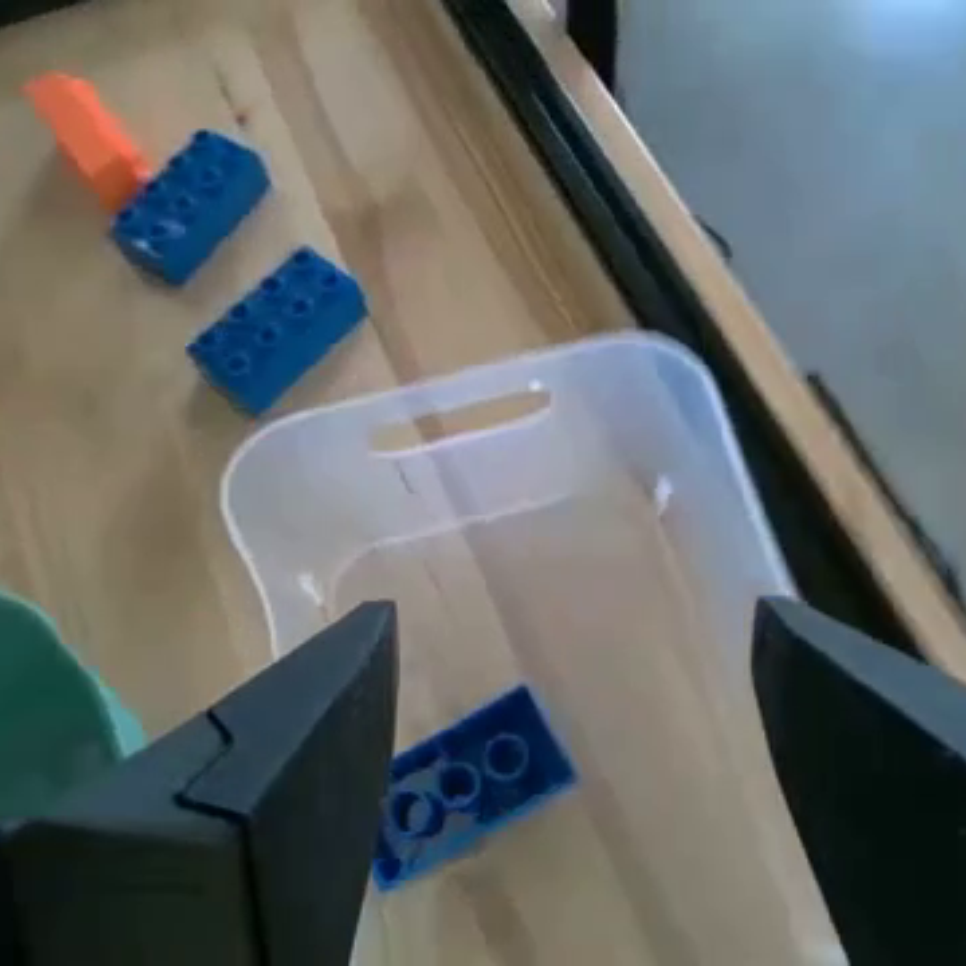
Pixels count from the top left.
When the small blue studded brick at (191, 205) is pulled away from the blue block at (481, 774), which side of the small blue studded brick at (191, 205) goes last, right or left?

Right.

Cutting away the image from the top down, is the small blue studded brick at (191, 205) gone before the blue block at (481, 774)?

Yes.

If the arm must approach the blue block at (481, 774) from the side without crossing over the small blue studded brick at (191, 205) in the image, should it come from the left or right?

Right.

